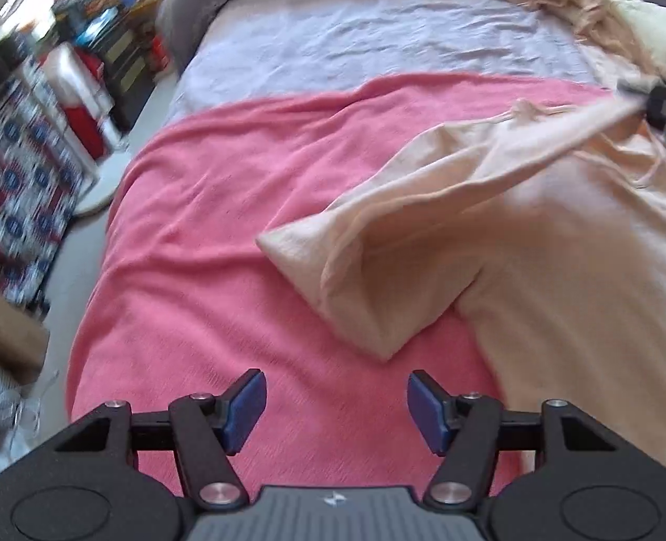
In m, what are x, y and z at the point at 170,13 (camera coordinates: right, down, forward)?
(-0.340, -0.545, 0.641)

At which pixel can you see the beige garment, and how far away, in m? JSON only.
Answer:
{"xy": [572, 271], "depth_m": 0.209}

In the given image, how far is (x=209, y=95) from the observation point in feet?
1.343

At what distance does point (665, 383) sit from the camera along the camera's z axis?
0.159m

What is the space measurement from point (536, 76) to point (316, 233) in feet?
1.174

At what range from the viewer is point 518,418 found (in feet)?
0.278

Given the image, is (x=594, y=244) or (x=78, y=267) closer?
(x=594, y=244)

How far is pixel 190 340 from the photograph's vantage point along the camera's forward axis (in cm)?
21.0

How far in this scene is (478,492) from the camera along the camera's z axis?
59mm

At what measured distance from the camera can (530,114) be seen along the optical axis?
303 millimetres

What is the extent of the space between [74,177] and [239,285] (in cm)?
124.7

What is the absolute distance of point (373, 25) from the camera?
473 millimetres

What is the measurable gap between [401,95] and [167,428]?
0.352 meters

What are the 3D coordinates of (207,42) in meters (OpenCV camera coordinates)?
(-0.199, -0.364, 0.523)

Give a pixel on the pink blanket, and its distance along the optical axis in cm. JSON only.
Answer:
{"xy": [210, 239], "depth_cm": 25.7}

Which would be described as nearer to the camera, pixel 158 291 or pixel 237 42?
pixel 158 291

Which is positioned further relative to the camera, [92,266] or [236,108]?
[92,266]

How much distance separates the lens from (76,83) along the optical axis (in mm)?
1017

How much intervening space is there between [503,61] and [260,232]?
14.55 inches
